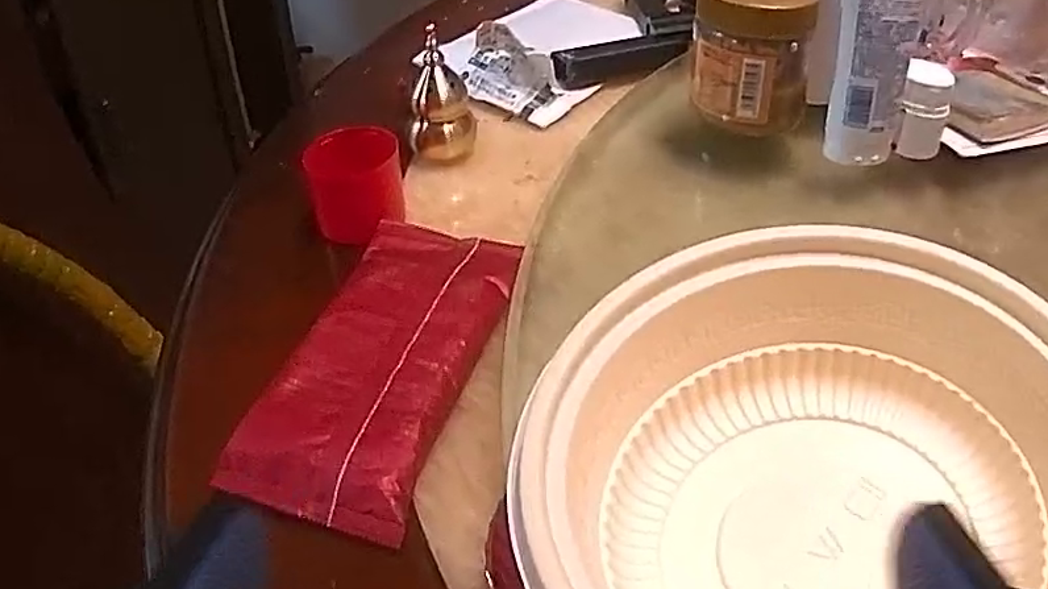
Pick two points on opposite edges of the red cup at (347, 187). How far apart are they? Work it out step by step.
Real span ≈ 5.3 cm
Endpoints: (305, 194), (403, 180)
Apparent span = √((403 - 305)² + (194 - 180)²) = 99 px
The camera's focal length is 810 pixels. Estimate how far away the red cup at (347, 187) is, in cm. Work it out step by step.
Distance = focal length × real span / apparent span = 810 × 5.3 / 99 = 43.4 cm
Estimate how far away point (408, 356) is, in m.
0.337
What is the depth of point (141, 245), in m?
1.176
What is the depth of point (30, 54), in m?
0.891
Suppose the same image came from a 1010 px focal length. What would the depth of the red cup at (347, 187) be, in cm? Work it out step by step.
Distance = focal length × real span / apparent span = 1010 × 5.3 / 99 = 54.1 cm
